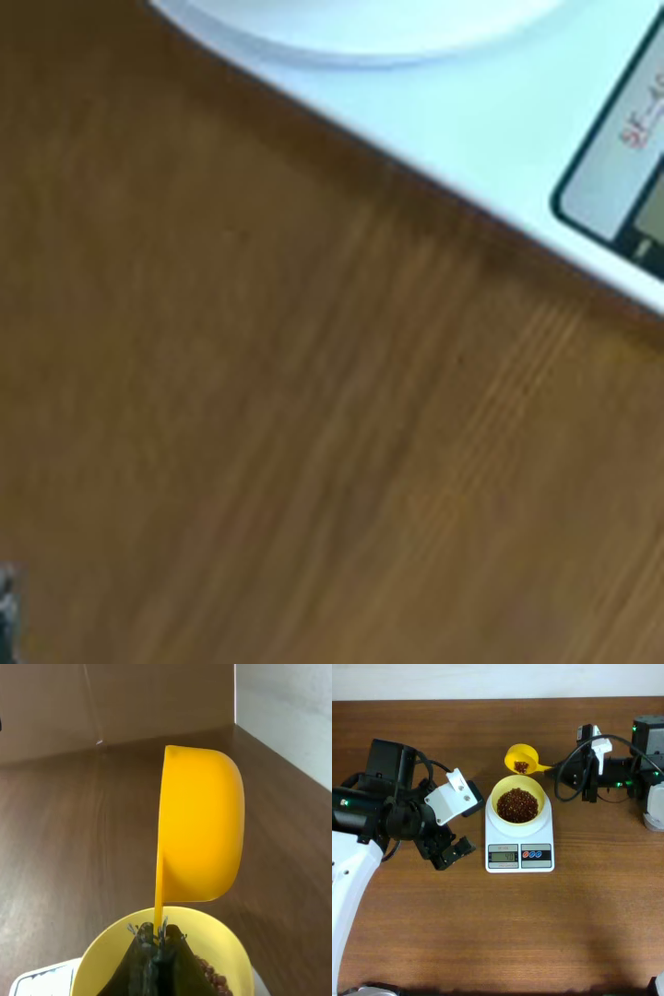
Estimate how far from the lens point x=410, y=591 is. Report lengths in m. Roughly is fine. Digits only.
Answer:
0.33
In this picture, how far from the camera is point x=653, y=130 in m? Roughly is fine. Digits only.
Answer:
0.30
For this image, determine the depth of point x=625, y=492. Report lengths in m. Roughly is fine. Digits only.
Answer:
0.32
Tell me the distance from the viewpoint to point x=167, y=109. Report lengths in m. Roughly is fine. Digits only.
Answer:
0.35
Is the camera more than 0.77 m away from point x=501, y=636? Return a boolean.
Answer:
False
